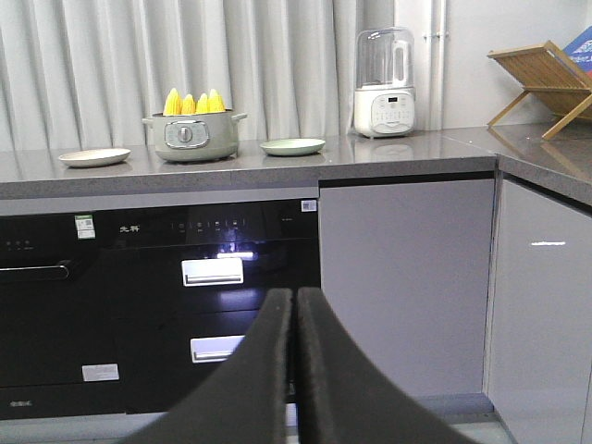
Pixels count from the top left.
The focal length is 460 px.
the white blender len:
35 cm
